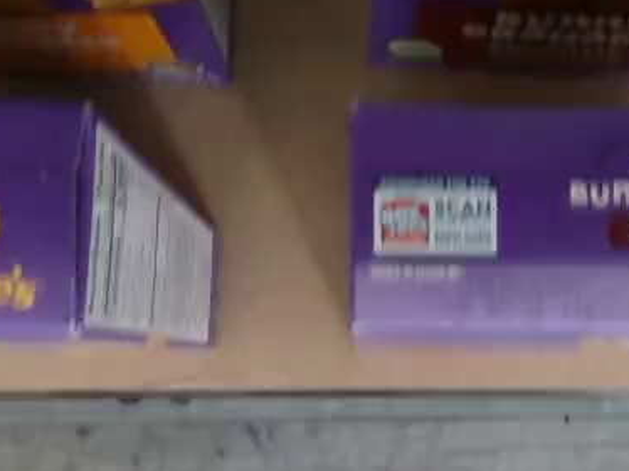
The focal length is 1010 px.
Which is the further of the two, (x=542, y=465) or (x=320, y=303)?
(x=542, y=465)

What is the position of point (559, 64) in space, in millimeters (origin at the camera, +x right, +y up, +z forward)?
(94, 66, 387)

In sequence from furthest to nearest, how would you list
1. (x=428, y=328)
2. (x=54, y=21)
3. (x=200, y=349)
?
(x=200, y=349), (x=54, y=21), (x=428, y=328)

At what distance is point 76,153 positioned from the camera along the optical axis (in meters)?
0.207

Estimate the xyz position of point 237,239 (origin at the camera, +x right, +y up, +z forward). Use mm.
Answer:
(-31, -2, 407)

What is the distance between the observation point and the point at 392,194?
7.94 inches

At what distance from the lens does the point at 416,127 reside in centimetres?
20.4

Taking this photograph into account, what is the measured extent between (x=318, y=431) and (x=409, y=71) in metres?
0.169

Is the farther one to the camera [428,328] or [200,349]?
[200,349]

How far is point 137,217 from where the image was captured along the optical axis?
0.828ft

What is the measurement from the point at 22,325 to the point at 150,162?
0.213 meters

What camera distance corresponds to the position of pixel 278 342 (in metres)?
0.402

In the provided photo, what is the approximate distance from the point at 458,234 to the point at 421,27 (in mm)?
172

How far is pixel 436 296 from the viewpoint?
0.199 m

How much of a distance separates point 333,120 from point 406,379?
10.8 centimetres

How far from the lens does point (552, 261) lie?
7.80 inches

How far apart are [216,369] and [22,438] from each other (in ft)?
0.396

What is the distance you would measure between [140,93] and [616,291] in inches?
10.27

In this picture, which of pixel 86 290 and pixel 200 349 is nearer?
pixel 86 290

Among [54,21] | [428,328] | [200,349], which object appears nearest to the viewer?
[428,328]

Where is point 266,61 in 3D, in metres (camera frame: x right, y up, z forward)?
(-0.019, 0.071, 0.414)

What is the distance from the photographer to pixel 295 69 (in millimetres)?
414

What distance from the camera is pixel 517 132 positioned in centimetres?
20.3
